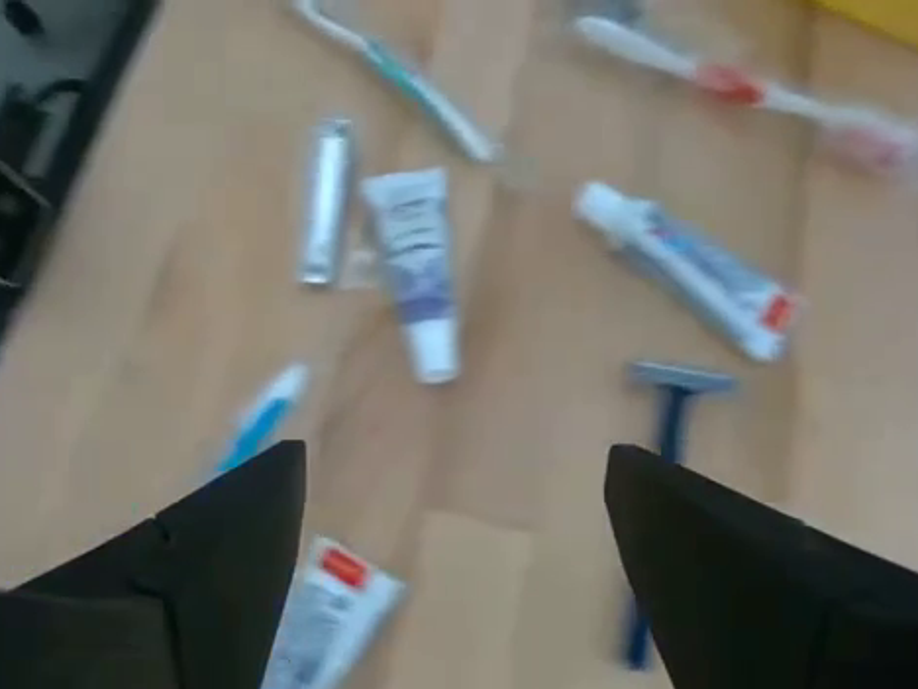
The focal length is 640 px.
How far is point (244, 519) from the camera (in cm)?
7.7
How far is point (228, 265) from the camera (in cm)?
28.6
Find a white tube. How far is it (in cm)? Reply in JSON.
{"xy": [407, 195], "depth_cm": 28.1}
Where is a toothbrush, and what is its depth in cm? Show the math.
Pixel: (877, 140)
Endpoints: (582, 41), (916, 155)
Apparent span = sqrt((916 - 582)^2 + (155 - 41)^2) = 353 px
True span ≈ 15.9 cm
Depth = focal length * true span / apparent span = 640 * 15.9 / 353 = 28.8 cm
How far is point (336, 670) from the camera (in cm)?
22.6
